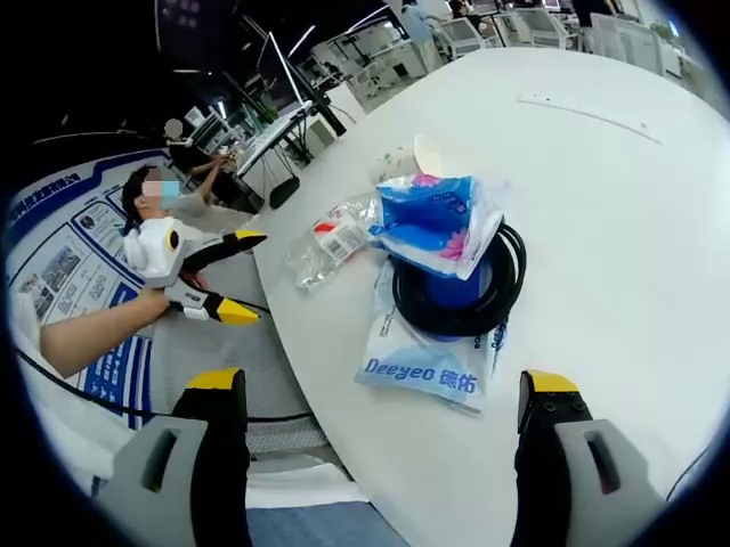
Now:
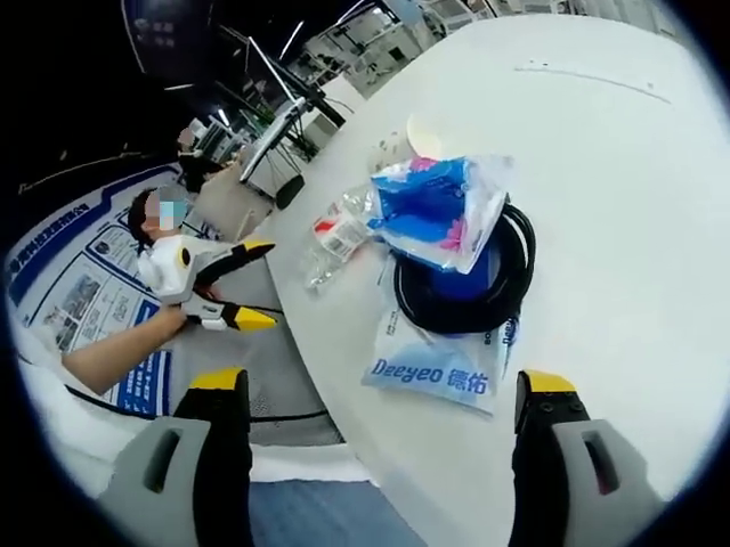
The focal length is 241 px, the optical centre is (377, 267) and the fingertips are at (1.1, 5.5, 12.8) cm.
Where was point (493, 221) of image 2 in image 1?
[490, 236]
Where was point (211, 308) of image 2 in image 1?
[195, 296]
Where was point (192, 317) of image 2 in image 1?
[174, 303]
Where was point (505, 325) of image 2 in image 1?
[494, 331]
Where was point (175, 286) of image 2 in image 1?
[160, 269]
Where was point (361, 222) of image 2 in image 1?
[360, 228]
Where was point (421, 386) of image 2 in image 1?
[414, 384]
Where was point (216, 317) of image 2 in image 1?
[198, 306]
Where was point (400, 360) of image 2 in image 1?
[393, 360]
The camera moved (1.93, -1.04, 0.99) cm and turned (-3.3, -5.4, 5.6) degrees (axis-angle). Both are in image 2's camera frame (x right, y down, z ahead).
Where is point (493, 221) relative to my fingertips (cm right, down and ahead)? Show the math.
In image 1: (490, 236)
Lens distortion: small
Corrected for the turn = (490, 236) rotated by (3.3, 5.4, -5.6) degrees = (516, 207)
Disparity in x = 516 - 493 = 23 px
Pixels from centre = 516 - 377 = 139 px
Depth = (focal length · move right - pixels from centre · move ahead) / disparity = (241 · 1.93 - 139 · 0.99) / 23 = (465.13 - 137.61) / 23 = 327.52 / 23 = 14.2 cm
Right of the camera ≈ 7.6 cm
Down from the camera ≈ -3.0 cm
From the fingertips = (right, down, depth) - fingertips = (7.6, -3.0, 14.2) - (1.1, 5.5, 12.8) = (6.5, -8.5, 1.4) cm
Is that point where the fingertips would close? no
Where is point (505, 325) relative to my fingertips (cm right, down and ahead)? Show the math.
In image 1: (494, 331)
Lens distortion: large, but it has little effect on this depth
Corrected for the turn = (494, 331) rotated by (3.3, 5.4, -5.6) degrees = (527, 306)
Disparity in x = 527 - 505 = 22 px
Pixels from centre = 527 - 377 = 150 px
Depth = (focal length · move right - pixels from centre · move ahead) / disparity = (241 · 1.93 - 150 · 0.99) / 22 = (465.13 - 148.5) / 22 = 316.63 / 22 = 14.4 cm
Right of the camera ≈ 8.8 cm
Down from the camera ≈ 4.0 cm
From the fingertips = (right, down, depth) - fingertips = (8.8, 4.0, 14.4) - (1.1, 5.5, 12.8) = (7.7, -1.5, 1.6) cm
Is that point where the fingertips would close? no
